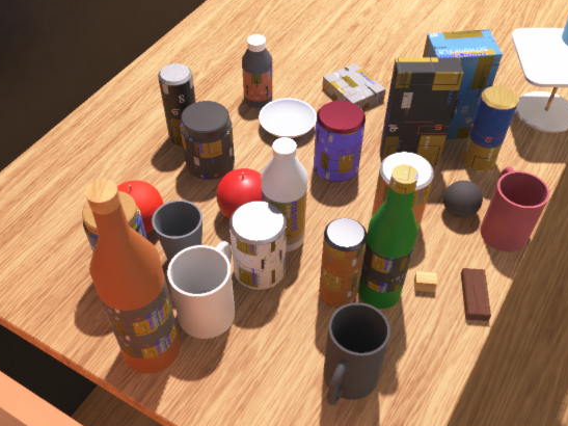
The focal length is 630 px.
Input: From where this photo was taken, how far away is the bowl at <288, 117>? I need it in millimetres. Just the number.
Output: 1118
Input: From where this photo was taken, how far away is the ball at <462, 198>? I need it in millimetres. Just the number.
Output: 933
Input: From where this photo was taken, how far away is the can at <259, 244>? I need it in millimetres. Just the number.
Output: 803
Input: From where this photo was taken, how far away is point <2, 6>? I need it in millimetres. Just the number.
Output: 921
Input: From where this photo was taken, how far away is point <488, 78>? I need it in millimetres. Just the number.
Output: 999
